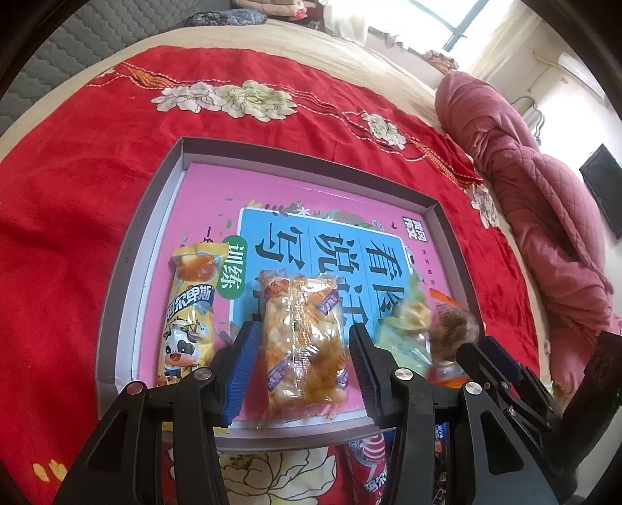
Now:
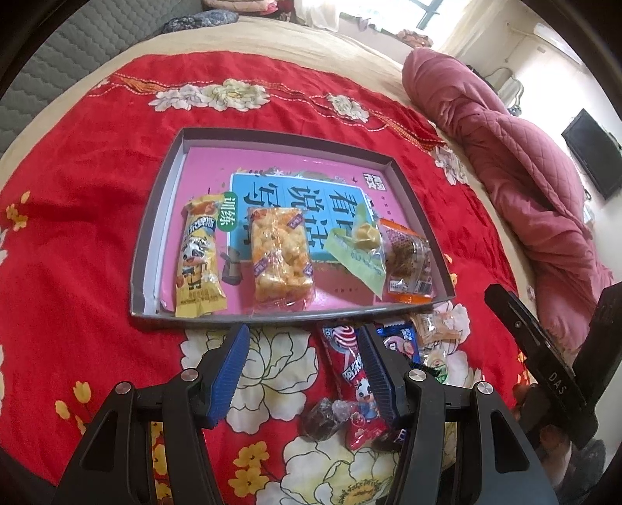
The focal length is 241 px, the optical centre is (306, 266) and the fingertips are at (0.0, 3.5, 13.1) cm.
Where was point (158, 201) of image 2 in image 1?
[139, 241]
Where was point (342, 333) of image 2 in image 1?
[371, 444]
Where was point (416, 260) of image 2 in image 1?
[467, 342]
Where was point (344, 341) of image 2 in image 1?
[372, 454]
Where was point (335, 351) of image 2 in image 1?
[359, 463]
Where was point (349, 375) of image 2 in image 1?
[371, 487]
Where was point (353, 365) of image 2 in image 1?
[378, 478]
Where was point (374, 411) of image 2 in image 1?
out of view
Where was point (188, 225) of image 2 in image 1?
[175, 294]
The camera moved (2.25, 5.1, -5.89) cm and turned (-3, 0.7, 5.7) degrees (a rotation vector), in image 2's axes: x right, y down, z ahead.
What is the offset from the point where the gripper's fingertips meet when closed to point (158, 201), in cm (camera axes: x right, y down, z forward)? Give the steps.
Match in image 1: (139, 241)
Lens distortion: too large to triangulate
Depth by eye ≈ 18.9 cm
Right of the camera ≈ -13.8 cm
Down from the camera ≈ -6.1 cm
From the fingertips = (right, down, depth) - fingertips = (-13.8, -6.1, 18.9) - (0.0, 3.5, 13.1) = (-13.8, -9.6, 5.8) cm
Would the fingertips close on that exact spot? no
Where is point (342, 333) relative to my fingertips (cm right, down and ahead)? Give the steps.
Match in image 1: (371, 444)
Lens distortion: too large to triangulate
Depth by eye ≈ 18.6 cm
Right of the camera ≈ 2.9 cm
Down from the camera ≈ 5.4 cm
From the fingertips = (right, down, depth) - fingertips = (2.9, 5.4, 18.6) - (0.0, 3.5, 13.1) = (2.9, 1.9, 5.5) cm
Would the fingertips close on that exact spot? no
